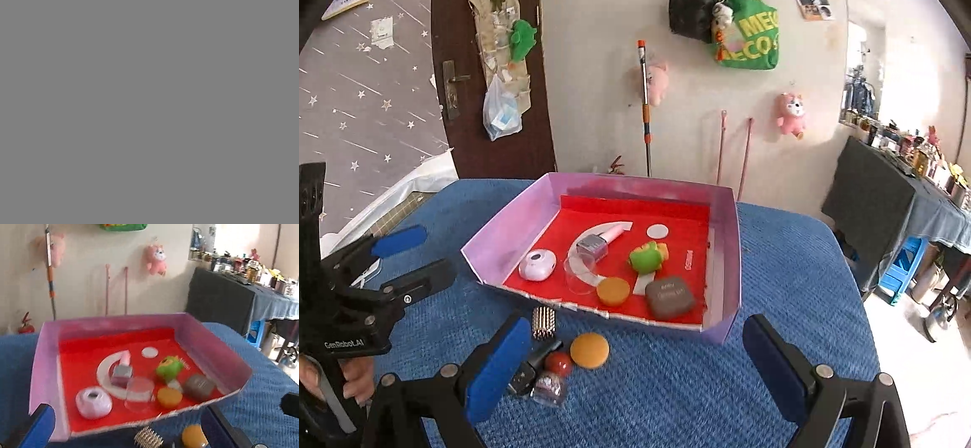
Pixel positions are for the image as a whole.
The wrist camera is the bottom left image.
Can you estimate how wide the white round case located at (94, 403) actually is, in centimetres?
4.8 cm
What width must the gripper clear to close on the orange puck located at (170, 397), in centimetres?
3.7 cm
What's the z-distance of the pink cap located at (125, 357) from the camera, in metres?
0.361 m
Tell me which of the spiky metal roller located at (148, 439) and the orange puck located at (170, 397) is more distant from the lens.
The orange puck
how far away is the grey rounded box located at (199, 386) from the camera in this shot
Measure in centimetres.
30.1 cm
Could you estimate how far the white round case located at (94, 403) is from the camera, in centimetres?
24.8 cm
